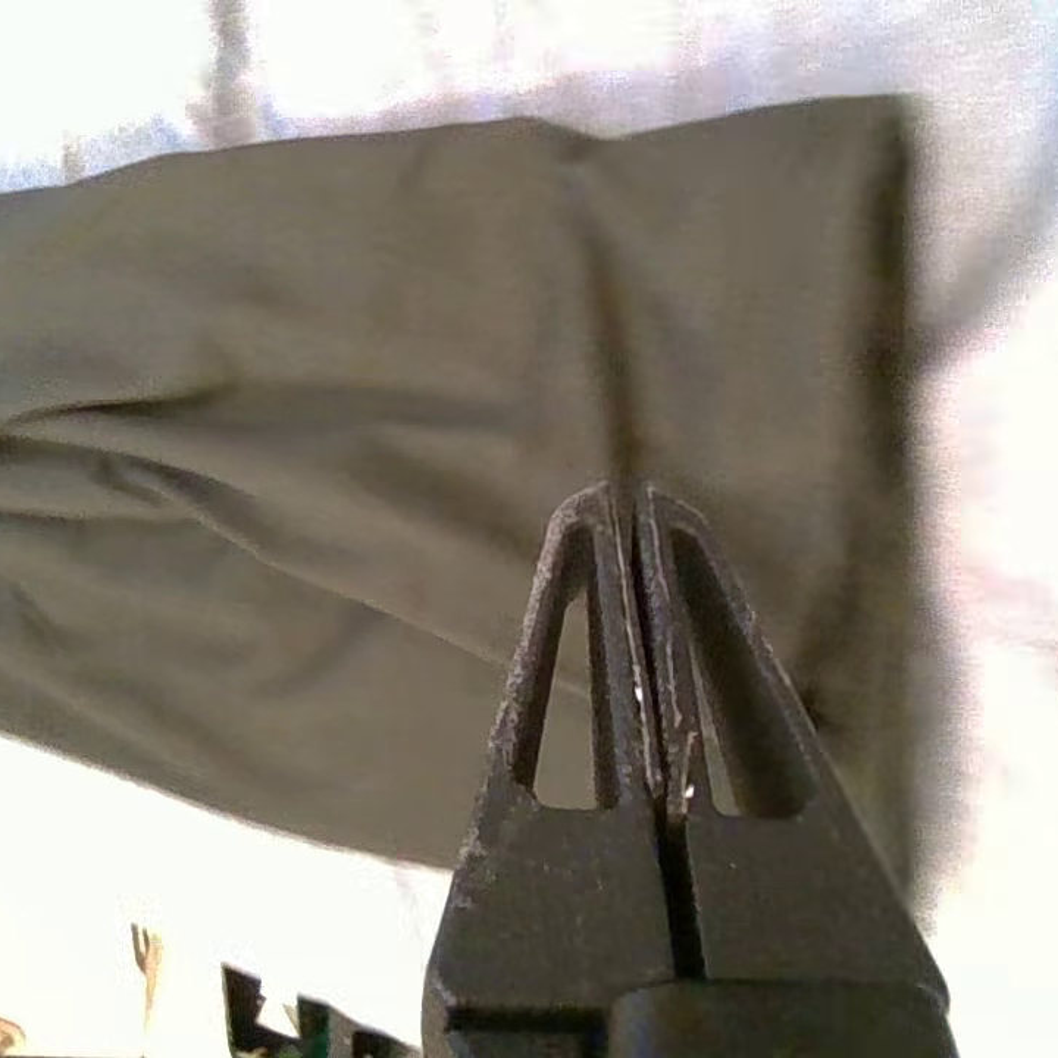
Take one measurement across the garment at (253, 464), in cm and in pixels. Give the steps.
True span ≈ 20.6 cm
Endpoints: (250, 147), (258, 820)
Span in the image = √((258 − 250)² + (820 − 147)²) = 673 px
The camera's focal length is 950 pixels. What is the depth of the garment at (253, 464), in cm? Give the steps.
Distance = focal length × true span ÷ span in the image = 950 × 20.6 ÷ 673 = 29.1 cm
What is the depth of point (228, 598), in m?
0.288
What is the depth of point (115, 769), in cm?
33.2
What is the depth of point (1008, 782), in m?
0.226
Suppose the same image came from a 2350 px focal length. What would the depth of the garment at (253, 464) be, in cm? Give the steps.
Distance = focal length × true span ÷ span in the image = 2350 × 20.6 ÷ 673 = 71.9 cm
